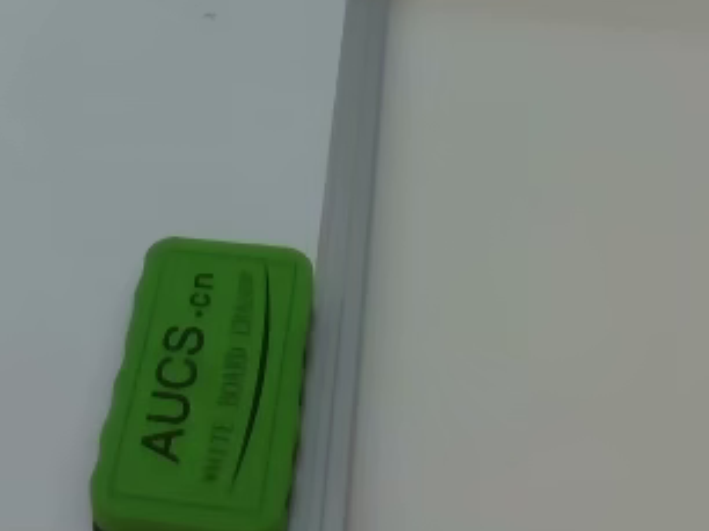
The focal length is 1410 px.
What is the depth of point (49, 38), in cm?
58.7
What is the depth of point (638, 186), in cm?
53.8
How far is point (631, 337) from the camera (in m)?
0.49
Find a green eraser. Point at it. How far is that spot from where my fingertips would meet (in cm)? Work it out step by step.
Where the fingertips would meet: at (266, 500), depth: about 12.0 cm
Green eraser: at (198, 446), depth: about 41.8 cm
Forward = object depth - fingertip depth = 41.8 - 12.0 = 29.8 cm
Right of the fingertips: about -1.4 cm
Down from the fingertips: about 5.8 cm
Straight-line distance = sqrt(forward^2 + right^2 + down^2) = sqrt(29.8^2 + (-1.4)^2 + 5.8^2) = 30.4 cm
